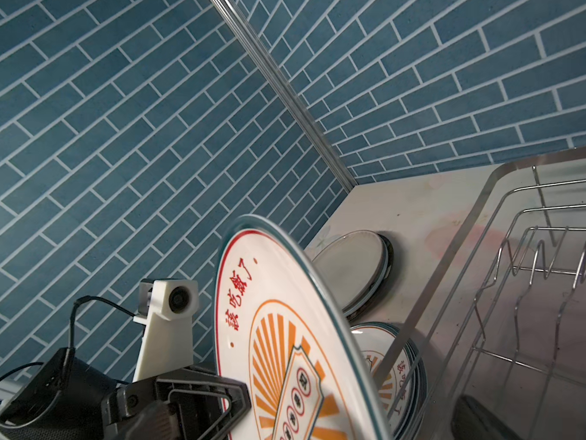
Point (300, 194) is at a depth of 0.904 metres.
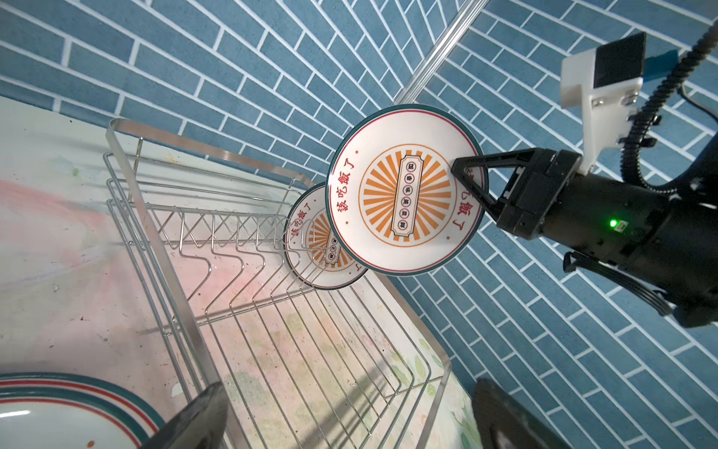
Point (627, 115) is at a depth of 0.178 metres.
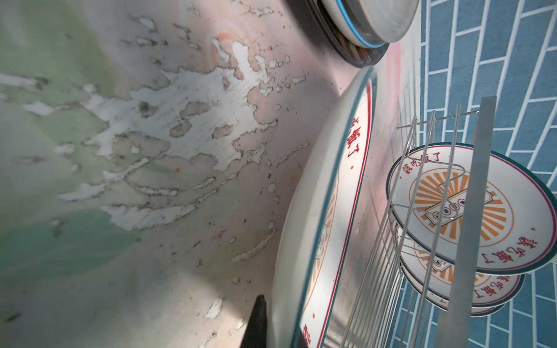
Point (481, 44) is at a depth of 0.380 metres.
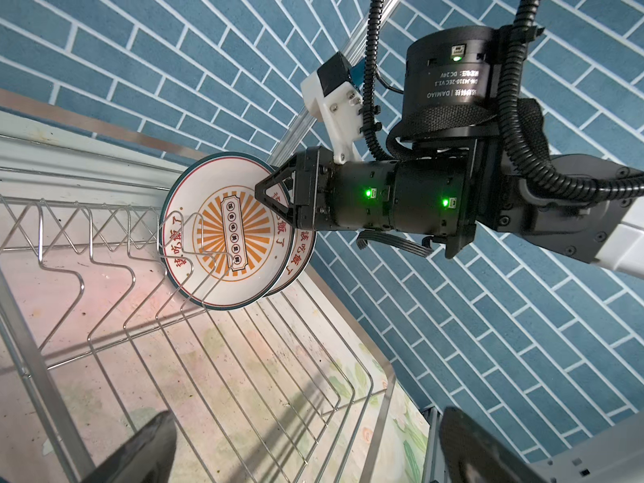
Point (562, 261) is at a depth of 0.544 metres.
